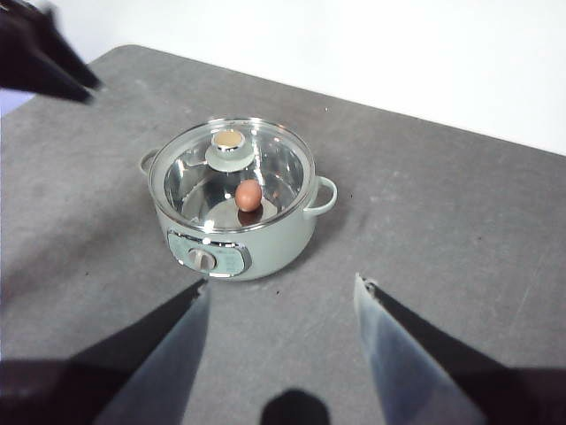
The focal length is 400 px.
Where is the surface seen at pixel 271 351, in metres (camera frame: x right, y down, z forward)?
(-0.024, 0.188, 0.536)

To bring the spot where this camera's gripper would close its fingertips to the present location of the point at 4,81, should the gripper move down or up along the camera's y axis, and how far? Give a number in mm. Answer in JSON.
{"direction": "up", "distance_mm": 129}

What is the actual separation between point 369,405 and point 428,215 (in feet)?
1.089

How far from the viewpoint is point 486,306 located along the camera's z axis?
57.2 cm

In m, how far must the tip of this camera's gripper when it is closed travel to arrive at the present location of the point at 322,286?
0.477

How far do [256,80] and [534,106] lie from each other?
0.595 meters

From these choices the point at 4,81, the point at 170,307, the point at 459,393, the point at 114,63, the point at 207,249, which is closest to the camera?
the point at 459,393

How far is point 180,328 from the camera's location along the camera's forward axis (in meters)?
0.097

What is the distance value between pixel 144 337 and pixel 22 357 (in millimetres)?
577

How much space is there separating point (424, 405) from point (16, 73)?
369 millimetres

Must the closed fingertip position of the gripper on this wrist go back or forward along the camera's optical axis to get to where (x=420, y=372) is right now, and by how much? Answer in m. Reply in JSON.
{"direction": "back", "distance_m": 0.046}

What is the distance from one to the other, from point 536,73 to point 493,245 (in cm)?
32.9

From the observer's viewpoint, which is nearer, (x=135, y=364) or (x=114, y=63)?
(x=135, y=364)

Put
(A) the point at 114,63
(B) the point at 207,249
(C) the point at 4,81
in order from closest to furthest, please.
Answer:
(C) the point at 4,81, (B) the point at 207,249, (A) the point at 114,63

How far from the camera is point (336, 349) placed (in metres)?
0.537

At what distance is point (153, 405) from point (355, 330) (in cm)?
49.9

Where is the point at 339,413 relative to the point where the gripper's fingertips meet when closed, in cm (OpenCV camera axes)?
(6.0, 21.9, 35.2)

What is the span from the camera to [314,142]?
32.02 inches

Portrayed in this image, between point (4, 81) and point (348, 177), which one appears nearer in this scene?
point (4, 81)

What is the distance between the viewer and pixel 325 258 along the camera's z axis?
631mm

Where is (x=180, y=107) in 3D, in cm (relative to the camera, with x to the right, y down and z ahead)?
(-24.5, -23.3, 89.8)

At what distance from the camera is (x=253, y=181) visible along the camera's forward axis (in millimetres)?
633

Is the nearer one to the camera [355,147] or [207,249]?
[207,249]

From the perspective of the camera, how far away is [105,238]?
0.661m

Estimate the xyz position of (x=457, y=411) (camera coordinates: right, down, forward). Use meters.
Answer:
(0.031, 0.037, 0.074)

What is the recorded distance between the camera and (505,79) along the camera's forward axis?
2.434 ft

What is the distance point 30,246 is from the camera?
2.135ft
